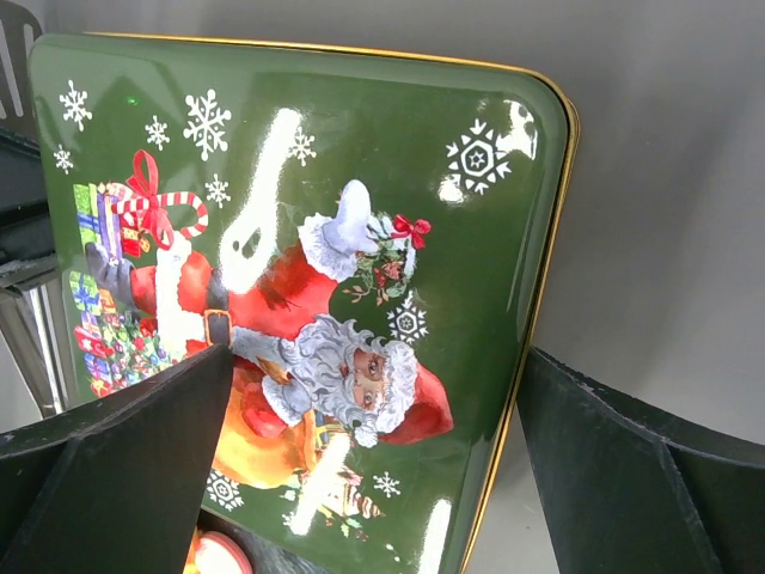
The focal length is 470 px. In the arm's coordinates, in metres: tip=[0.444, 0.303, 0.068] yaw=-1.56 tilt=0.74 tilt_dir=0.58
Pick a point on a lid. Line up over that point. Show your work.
Lid: at (336, 214)
Spot straight below the gripper: (369, 354)
Gap right in the image ~ -0.005 m
Gap up in the image ~ 0.045 m
Image right, in the arm's axes = (cos(yaw), sin(yaw)) = (cos(-1.56), sin(-1.56)) = (0.011, -1.000)
Image up, in the arm's axes = (-sin(yaw), cos(yaw)) = (1.000, 0.011)
Move = gap right * image right + gap up * image up = -0.005 * (0.011, -1.000) + 0.045 * (1.000, 0.011) = (0.045, 0.005) m
New position = tip + move = (0.444, 0.303) + (0.045, 0.005) = (0.489, 0.308) m
Distance to move = sqrt(0.045**2 + 0.005**2) = 0.045 m
Lined up already (within 0.02 m)? 0.045 >= 0.02, so no
